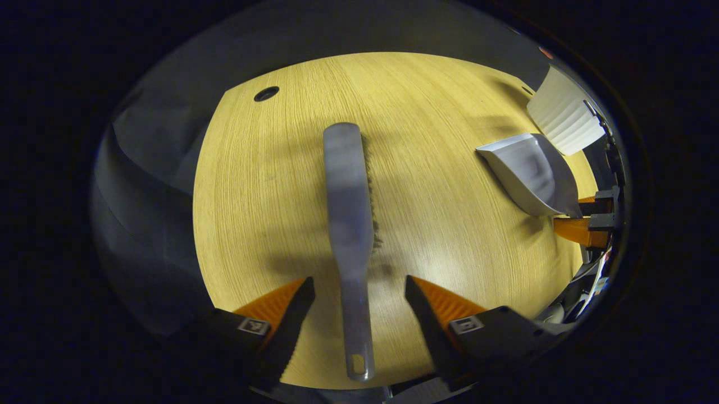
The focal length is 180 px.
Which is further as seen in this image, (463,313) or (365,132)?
(365,132)

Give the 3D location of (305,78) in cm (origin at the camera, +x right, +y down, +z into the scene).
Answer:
(-9.8, -25.8, 23.5)

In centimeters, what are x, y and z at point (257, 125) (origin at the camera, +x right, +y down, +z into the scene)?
(-15.4, -13.4, 21.2)

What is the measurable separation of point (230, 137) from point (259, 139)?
0.071m

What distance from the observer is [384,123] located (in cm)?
20.0

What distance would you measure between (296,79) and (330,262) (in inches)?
13.69

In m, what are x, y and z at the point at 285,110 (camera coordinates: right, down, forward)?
(-0.112, -0.160, 0.216)

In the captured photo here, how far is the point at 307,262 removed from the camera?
0.545 ft

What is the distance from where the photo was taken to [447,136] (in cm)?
19.4

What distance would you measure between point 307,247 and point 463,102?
1.081 feet

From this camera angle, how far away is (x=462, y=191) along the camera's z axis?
0.176m

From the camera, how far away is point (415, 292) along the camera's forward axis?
0.112 m

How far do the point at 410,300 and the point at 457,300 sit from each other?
39 mm

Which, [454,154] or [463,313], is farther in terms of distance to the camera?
[454,154]

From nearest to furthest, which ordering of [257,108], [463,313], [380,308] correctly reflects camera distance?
[463,313] → [380,308] → [257,108]

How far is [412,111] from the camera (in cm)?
20.4

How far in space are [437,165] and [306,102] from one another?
0.682 feet

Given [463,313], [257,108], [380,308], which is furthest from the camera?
[257,108]

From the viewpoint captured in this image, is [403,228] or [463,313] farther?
[403,228]

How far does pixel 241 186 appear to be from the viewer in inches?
7.49

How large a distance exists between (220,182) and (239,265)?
0.439 feet

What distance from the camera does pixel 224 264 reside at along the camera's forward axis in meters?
0.168

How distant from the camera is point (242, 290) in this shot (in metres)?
0.159
